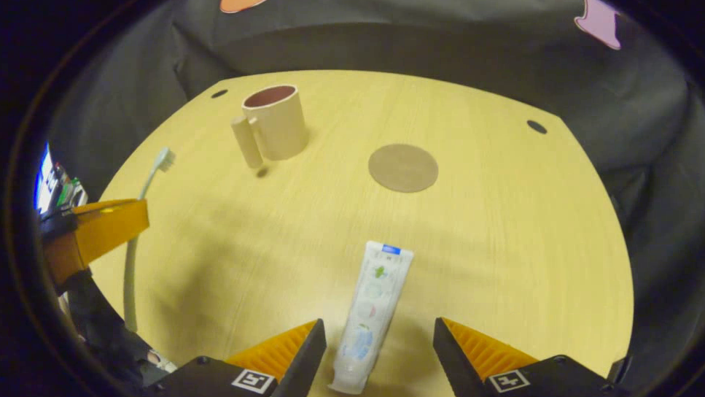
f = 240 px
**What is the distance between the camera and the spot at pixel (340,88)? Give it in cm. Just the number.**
49.8

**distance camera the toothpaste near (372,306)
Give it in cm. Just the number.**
17.1

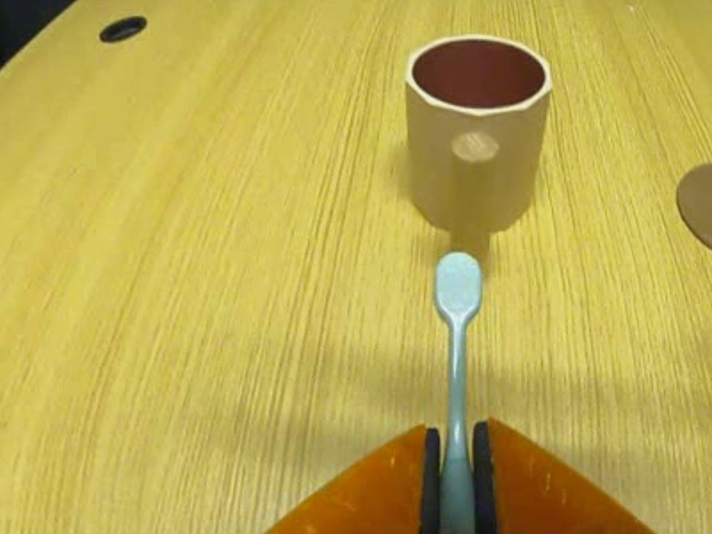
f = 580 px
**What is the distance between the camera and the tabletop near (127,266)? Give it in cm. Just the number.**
30.9

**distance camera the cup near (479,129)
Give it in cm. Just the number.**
24.0

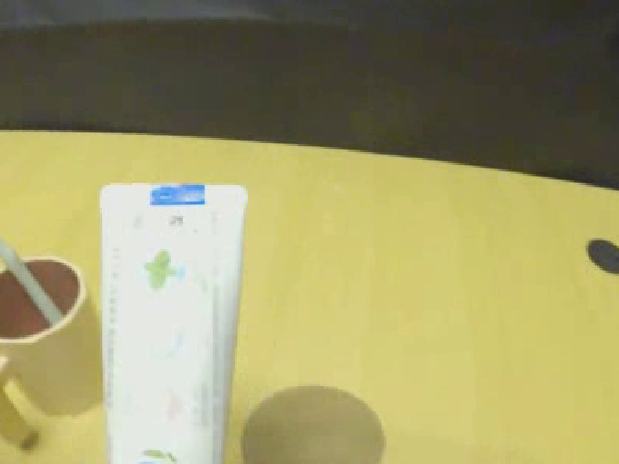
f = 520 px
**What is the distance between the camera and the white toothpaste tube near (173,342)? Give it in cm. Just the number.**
10.6

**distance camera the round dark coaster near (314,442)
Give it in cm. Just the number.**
31.8

